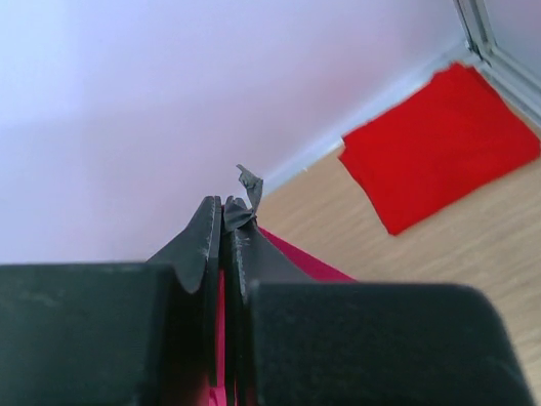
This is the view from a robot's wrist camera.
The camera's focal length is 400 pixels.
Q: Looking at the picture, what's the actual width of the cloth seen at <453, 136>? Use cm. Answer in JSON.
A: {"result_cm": 24.1}
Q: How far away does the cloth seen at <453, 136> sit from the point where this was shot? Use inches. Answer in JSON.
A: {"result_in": 24.2}
